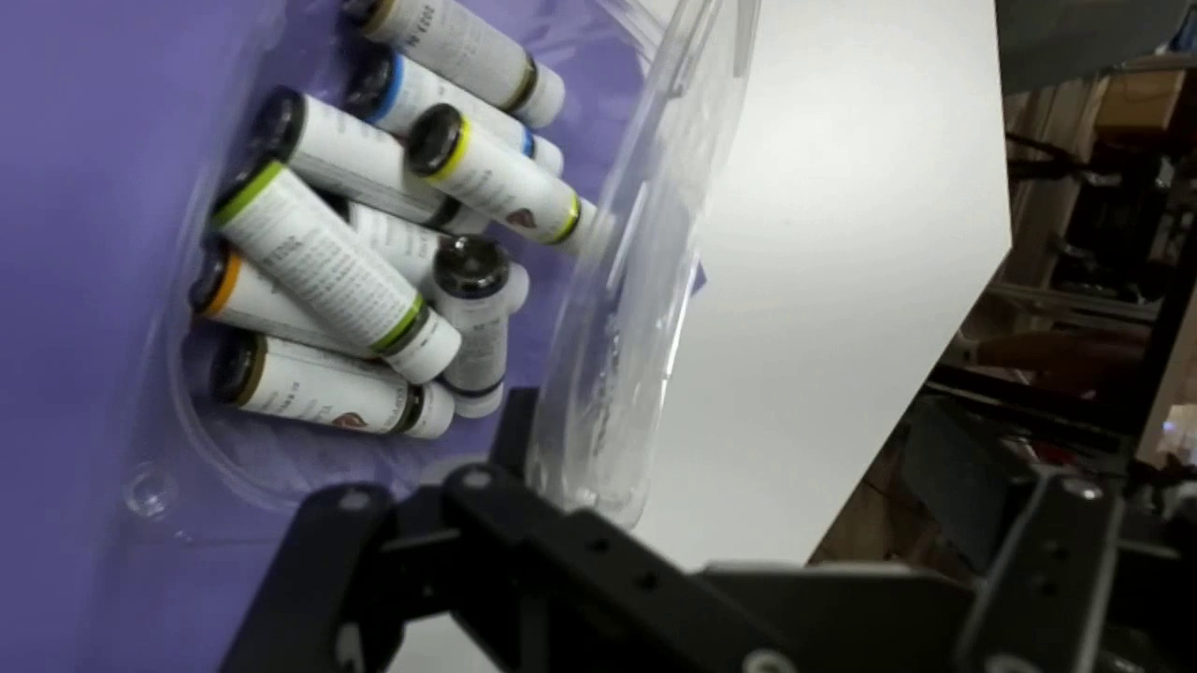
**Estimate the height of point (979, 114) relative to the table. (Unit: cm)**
Around 0.0 centimetres.

